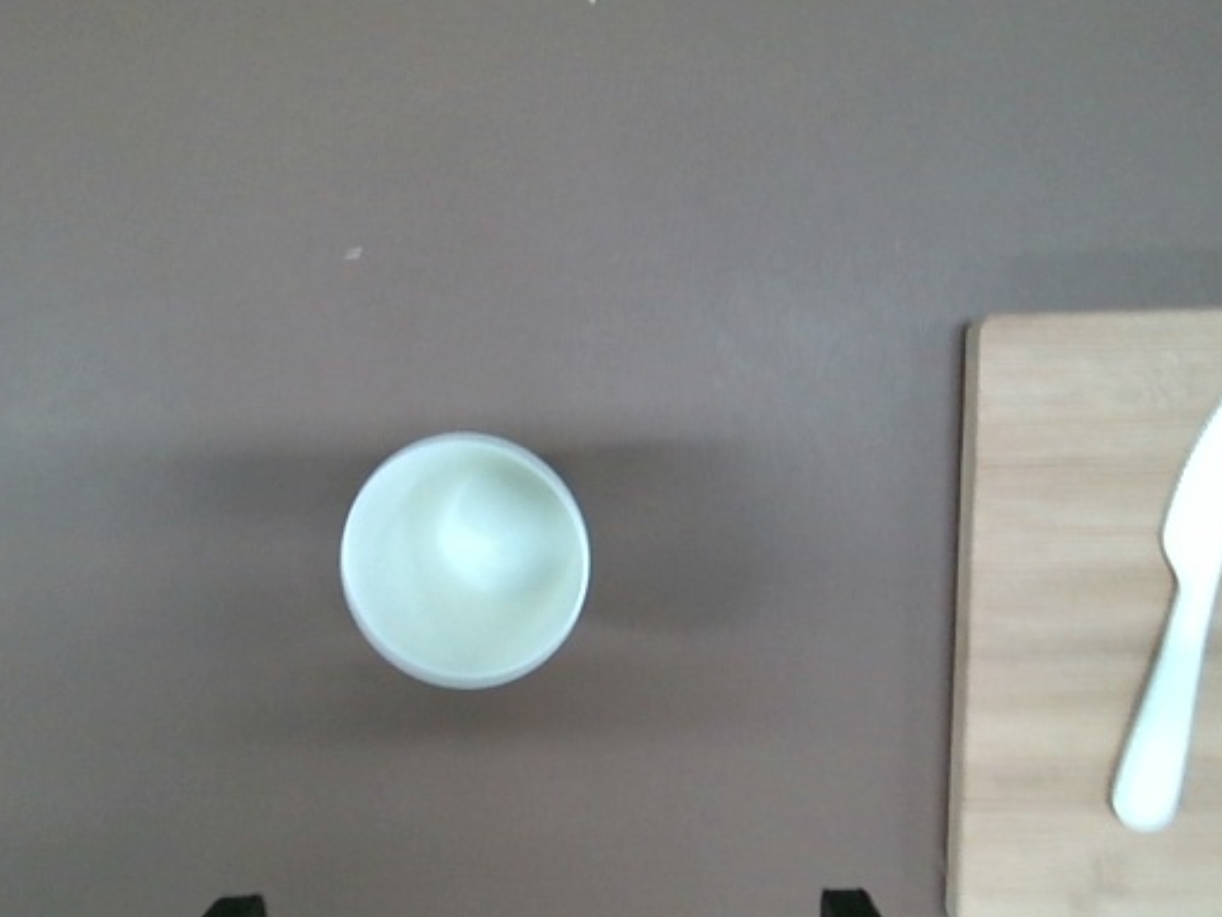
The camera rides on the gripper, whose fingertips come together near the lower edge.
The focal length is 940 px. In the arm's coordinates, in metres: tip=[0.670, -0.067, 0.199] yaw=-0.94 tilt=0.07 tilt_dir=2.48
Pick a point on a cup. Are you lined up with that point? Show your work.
Cup: at (463, 533)
Spot straight below the gripper: (608, 649)
Offset right in the image ≈ -0.054 m
Offset up in the image ≈ 0.047 m
Image right, in the arm's axes = (cos(yaw), sin(yaw)) = (cos(-0.94), sin(-0.94)) = (0.590, -0.808)
Image up, in the arm's axes = (-sin(yaw), cos(yaw)) = (0.808, 0.590)
Move = offset right × image right + offset up × image up = -0.054 × (0.590, -0.808) + 0.047 × (0.808, 0.590) = (0.006, 0.071) m
Target = tip + move = (0.670, -0.067) + (0.006, 0.071) = (0.676, 0.004) m
Length of the move = √(0.006² + 0.071²) = 0.071 m
Lined up (within 0.02 m)? 0.071 ≥ 0.02, so no
